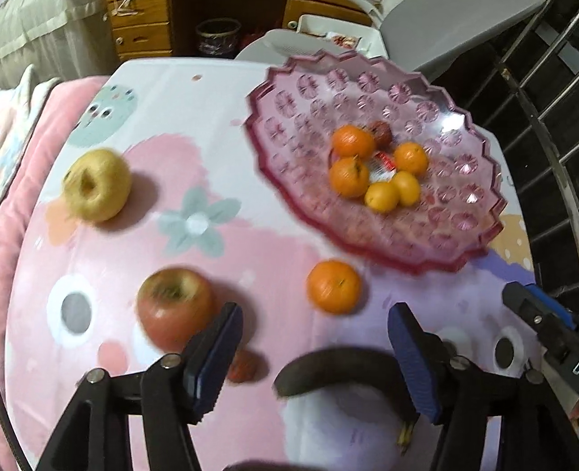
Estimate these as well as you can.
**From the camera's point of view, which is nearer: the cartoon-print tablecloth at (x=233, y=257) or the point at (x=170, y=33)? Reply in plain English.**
Depth-wise, of the cartoon-print tablecloth at (x=233, y=257) and the point at (x=170, y=33), the nearer is the cartoon-print tablecloth at (x=233, y=257).

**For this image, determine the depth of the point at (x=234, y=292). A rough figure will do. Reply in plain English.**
Measured from the camera, the point at (x=234, y=292) is 9 inches away.

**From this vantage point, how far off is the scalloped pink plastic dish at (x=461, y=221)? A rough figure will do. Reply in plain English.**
The distance from the camera to the scalloped pink plastic dish at (x=461, y=221) comes out to 9 inches.

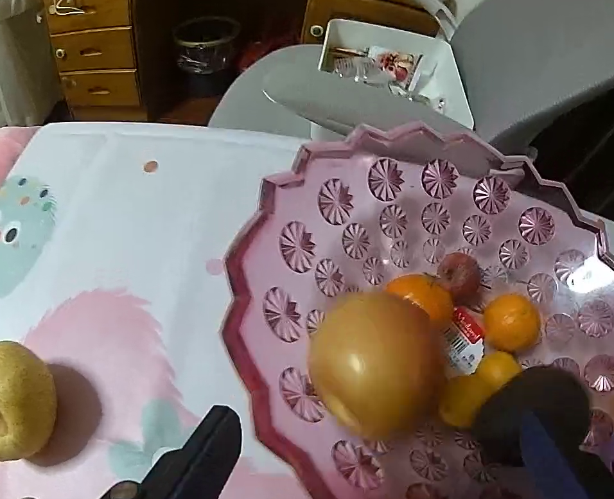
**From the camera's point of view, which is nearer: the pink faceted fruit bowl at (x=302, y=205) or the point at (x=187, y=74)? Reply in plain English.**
Depth-wise, of the pink faceted fruit bowl at (x=302, y=205) and the point at (x=187, y=74), the nearer is the pink faceted fruit bowl at (x=302, y=205).

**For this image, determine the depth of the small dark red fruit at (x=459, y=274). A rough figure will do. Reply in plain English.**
Measured from the camera, the small dark red fruit at (x=459, y=274) is 10 inches away.

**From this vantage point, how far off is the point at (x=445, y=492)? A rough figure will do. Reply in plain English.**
The distance from the camera to the point at (x=445, y=492) comes out to 6 inches.

